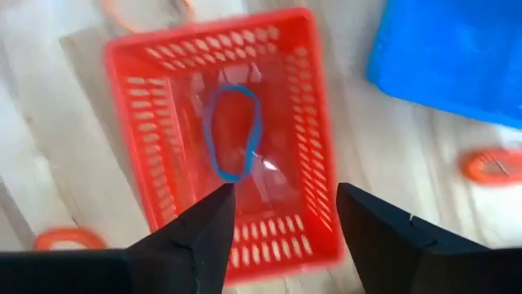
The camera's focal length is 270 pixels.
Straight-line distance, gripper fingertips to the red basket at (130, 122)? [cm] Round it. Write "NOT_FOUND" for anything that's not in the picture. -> 10 centimetres
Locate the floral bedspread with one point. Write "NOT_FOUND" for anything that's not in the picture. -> NOT_FOUND
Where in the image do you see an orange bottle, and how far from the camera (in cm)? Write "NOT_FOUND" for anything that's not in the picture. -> NOT_FOUND
